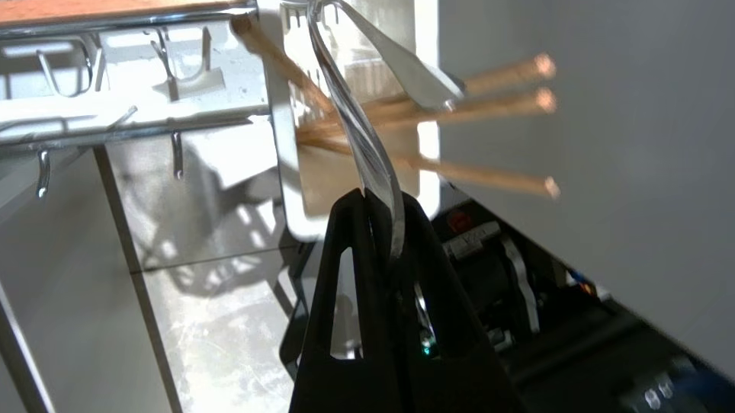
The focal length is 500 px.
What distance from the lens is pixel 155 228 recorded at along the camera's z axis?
2.747 ft

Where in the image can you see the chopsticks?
[459, 103]

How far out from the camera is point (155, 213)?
2.724 feet

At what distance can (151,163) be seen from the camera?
801 millimetres

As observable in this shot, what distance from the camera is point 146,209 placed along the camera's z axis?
82.6 centimetres

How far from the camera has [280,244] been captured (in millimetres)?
910

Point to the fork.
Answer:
(351, 115)

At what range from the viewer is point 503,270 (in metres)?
0.80

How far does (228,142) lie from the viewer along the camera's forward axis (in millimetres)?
820
